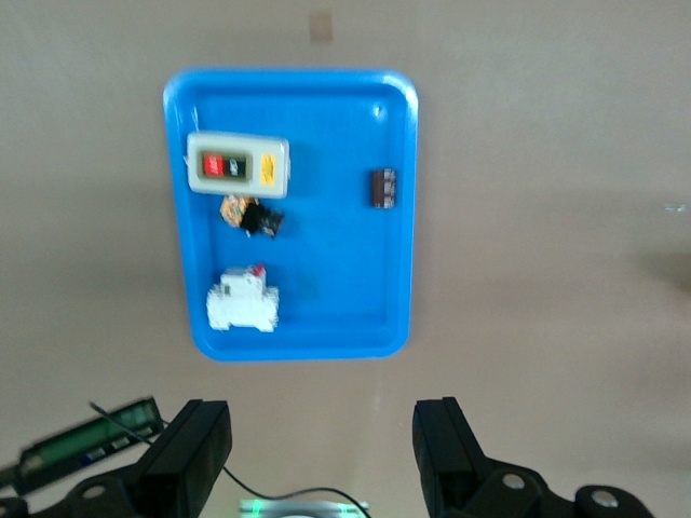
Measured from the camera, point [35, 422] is 564 millimeters away.
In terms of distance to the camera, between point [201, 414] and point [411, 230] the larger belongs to point [411, 230].
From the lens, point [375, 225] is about 503 millimeters away.
